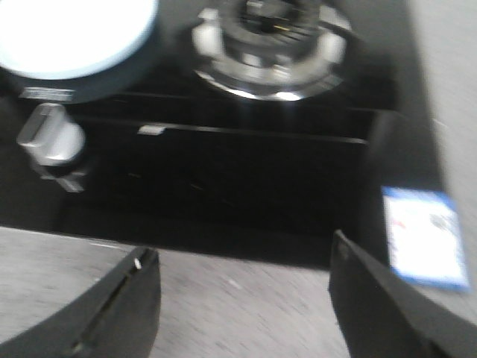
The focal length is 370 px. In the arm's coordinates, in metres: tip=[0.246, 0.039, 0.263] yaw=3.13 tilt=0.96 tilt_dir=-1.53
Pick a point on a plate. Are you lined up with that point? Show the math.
Plate: pixel (68, 30)
Spot straight below the gripper: (264, 348)
Gap right in the picture ≈ -0.200 m
Gap up in the picture ≈ 0.324 m
Picture right, in the arm's axes = (cos(yaw), sin(yaw)) = (cos(3.13), sin(3.13)) = (-1.000, 0.012)
Picture up, in the arm's axes = (-sin(yaw), cos(yaw)) = (-0.012, -1.000)
Move = gap right × picture right + gap up × picture up = -0.200 × (-1.000, 0.012) + 0.324 × (-0.012, -1.000) = (0.196, -0.326) m
Goal = tip + move = (0.246, 0.039) + (0.196, -0.326) = (0.442, -0.287) m
Length of the move = √(0.196² + (-0.326)²) = 0.380 m
Lined up (within 0.02 m)? 0.380 ≥ 0.02, so no
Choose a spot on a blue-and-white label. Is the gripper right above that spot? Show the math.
Blue-and-white label: pixel (425, 235)
Spot straight below the gripper: (264, 348)
Gap right in the picture ≈ 0.120 m
Gap up in the picture ≈ 0.070 m
Picture right, in the arm's axes = (cos(yaw), sin(yaw)) = (cos(3.13), sin(3.13)) = (-1.000, 0.012)
Picture up, in the arm's axes = (-sin(yaw), cos(yaw)) = (-0.012, -1.000)
Move = gap right × picture right + gap up × picture up = 0.120 × (-1.000, 0.012) + 0.070 × (-0.012, -1.000) = (-0.121, -0.069) m
Goal = tip + move = (0.246, 0.039) + (-0.121, -0.069) = (0.125, -0.030) m
Length of the move = √((-0.121)² + (-0.069)²) = 0.139 m
Lined up (within 0.02 m)? 0.139 ≥ 0.02, so no
